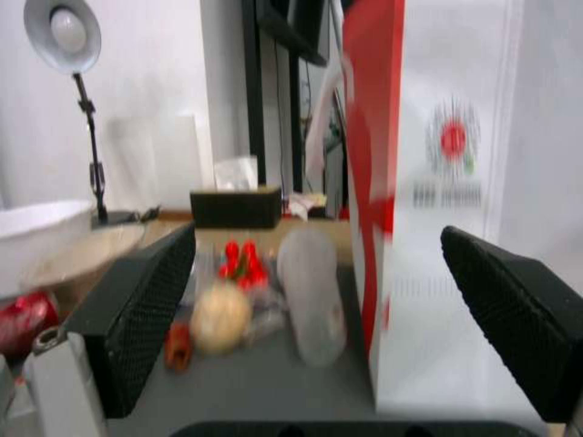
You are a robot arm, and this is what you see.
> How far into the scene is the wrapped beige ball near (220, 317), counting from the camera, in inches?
14.2in
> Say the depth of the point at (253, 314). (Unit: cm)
42.3cm
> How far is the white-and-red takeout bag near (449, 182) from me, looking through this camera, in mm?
230mm
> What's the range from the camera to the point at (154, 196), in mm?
952mm
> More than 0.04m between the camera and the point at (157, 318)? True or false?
True
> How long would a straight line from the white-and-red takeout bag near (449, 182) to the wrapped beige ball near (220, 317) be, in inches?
10.7in
